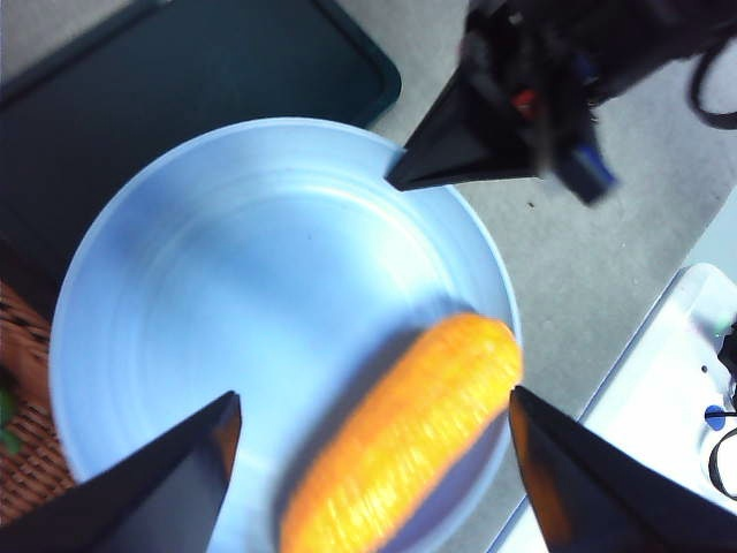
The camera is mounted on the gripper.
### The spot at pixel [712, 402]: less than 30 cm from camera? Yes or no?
no

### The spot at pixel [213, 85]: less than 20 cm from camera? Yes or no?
no

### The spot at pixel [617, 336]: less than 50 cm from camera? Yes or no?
yes

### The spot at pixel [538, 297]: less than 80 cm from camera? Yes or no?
yes

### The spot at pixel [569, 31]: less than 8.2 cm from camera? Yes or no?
no

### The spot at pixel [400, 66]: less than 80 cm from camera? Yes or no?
yes

